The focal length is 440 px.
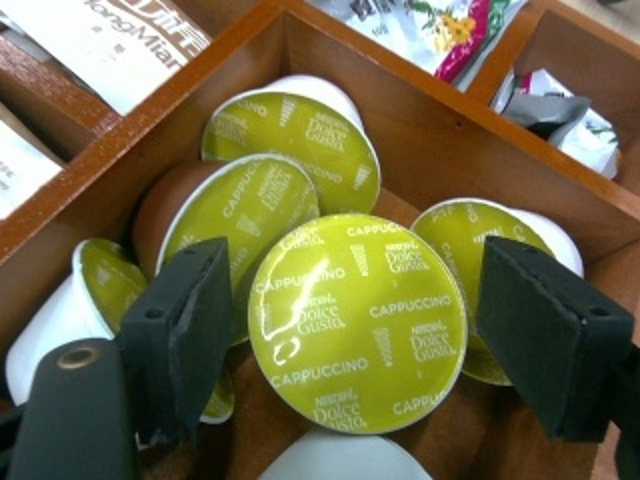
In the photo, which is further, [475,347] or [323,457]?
[475,347]

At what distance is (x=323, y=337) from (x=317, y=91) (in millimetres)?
71

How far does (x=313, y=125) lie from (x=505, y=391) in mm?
100

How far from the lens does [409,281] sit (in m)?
0.11

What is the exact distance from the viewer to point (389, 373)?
99 mm

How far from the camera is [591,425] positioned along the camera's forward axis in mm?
68

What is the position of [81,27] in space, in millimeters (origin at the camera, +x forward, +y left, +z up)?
(118, 66, 59)

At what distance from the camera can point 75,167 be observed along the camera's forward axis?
0.09m

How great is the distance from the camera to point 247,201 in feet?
0.34

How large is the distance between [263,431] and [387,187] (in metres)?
0.09

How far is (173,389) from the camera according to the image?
64mm

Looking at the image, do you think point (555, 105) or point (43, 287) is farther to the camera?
point (555, 105)

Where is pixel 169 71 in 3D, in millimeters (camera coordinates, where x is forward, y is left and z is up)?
(126, 44, 49)

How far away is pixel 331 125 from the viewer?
114mm

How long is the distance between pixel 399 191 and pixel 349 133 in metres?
0.05

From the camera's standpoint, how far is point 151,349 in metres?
0.06

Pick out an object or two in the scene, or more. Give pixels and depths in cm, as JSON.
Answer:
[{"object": "top cappuccino capsule", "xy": [355, 323], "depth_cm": 10.2}]

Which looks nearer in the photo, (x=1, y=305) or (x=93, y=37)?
(x=1, y=305)
